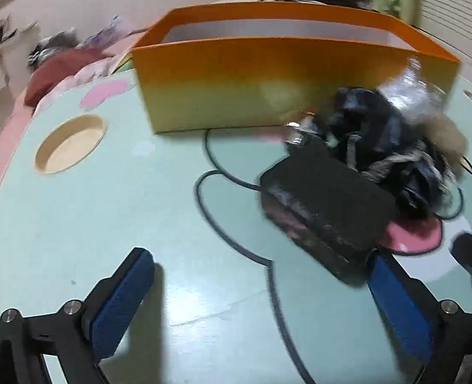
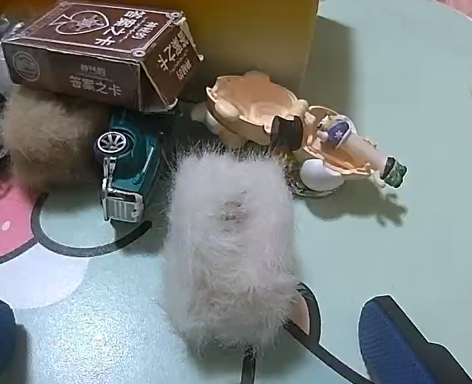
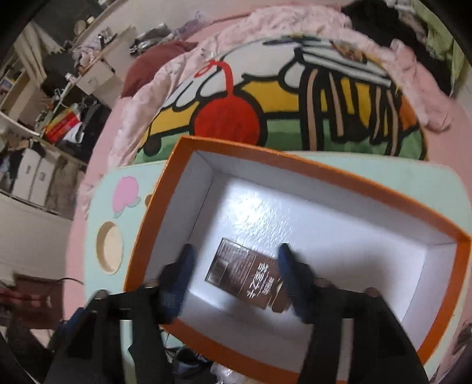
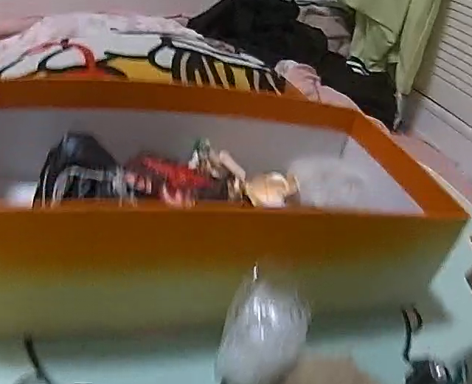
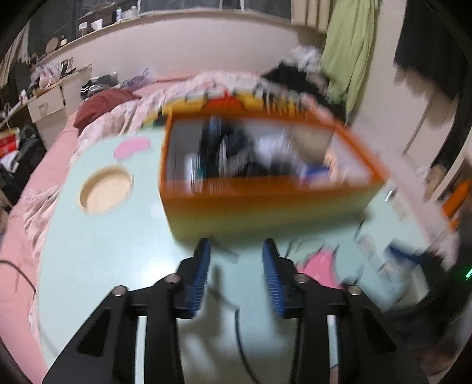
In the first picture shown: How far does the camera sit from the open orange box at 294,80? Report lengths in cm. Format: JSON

{"value_cm": 16.4}

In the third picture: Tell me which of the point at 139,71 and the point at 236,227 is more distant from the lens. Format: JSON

{"value": "point at 139,71"}

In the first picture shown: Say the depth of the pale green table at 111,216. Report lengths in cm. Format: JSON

{"value_cm": 15.4}

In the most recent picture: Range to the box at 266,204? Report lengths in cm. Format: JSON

{"value_cm": 15.9}

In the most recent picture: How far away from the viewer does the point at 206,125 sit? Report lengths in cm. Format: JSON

{"value_cm": 22.8}

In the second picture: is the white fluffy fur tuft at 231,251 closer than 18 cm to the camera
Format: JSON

{"value": true}

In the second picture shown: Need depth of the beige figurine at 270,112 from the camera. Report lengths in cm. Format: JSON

{"value_cm": 14.3}

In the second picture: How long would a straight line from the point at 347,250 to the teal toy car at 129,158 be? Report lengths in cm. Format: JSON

{"value_cm": 7.9}

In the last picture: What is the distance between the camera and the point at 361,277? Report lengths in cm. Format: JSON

{"value_cm": 17.5}

